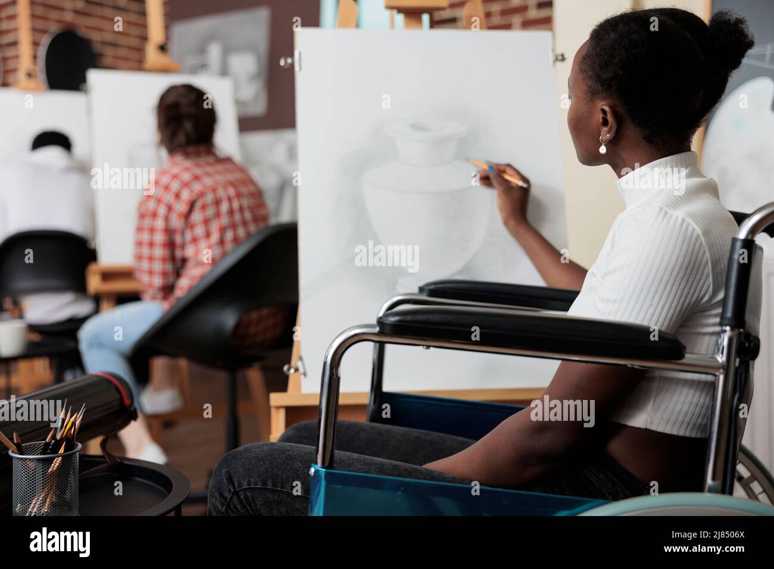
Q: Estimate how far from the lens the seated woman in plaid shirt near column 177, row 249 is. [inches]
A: 135.9 in
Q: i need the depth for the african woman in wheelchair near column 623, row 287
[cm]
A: 164.6 cm
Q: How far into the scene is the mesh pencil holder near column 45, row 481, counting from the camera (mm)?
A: 1685 mm
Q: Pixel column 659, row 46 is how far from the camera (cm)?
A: 170.1 cm
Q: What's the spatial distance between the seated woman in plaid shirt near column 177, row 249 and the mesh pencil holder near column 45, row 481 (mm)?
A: 1813 mm
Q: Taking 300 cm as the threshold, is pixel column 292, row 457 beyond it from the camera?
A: no
